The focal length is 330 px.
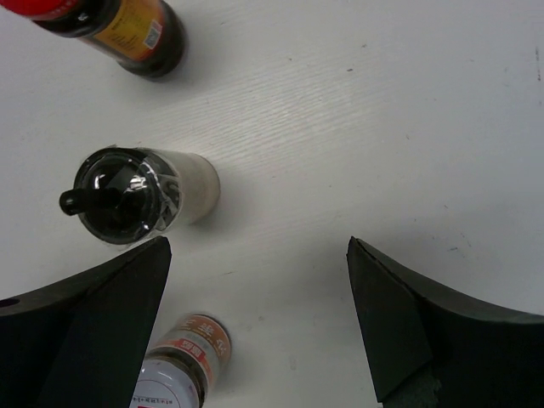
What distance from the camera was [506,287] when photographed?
275 mm

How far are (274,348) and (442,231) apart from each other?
18.4 cm

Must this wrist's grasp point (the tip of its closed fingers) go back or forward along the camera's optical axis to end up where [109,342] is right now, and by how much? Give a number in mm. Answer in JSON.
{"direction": "back", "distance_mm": 54}

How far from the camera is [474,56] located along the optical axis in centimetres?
26.1

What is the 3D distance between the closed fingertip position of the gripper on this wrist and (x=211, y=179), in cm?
15.0

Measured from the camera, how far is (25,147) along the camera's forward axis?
0.34 meters

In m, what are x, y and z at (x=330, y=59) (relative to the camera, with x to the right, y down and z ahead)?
(0.049, -0.126, 0.279)

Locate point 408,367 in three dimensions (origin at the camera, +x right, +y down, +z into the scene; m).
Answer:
(0.035, 0.041, 0.085)

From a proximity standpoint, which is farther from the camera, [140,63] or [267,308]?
[267,308]

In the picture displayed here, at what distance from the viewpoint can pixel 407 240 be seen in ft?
0.93

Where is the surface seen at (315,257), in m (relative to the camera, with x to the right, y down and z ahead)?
(0.039, 0.044, 0.298)

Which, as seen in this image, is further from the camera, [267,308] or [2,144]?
[2,144]

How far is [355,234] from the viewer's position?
0.29 meters

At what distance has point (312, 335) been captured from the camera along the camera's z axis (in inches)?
12.08

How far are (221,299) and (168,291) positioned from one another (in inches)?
2.12

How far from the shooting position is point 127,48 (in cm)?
23.9

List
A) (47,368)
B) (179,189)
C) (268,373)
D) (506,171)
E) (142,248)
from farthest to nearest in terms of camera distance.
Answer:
1. (268,373)
2. (506,171)
3. (179,189)
4. (142,248)
5. (47,368)

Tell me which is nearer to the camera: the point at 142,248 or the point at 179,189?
the point at 142,248

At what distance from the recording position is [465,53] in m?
0.26

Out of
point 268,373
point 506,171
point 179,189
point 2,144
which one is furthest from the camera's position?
point 2,144

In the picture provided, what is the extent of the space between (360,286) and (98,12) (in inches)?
8.31

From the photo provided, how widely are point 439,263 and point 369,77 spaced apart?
16.7cm

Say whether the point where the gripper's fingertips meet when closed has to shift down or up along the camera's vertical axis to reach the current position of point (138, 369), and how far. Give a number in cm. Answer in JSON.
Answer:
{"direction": "down", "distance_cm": 4.0}

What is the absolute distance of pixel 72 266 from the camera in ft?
1.12

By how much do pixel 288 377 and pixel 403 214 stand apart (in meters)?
0.19

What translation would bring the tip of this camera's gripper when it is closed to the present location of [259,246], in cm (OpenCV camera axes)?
(-0.5, 1.8, 15.6)

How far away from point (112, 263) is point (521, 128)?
0.30 meters
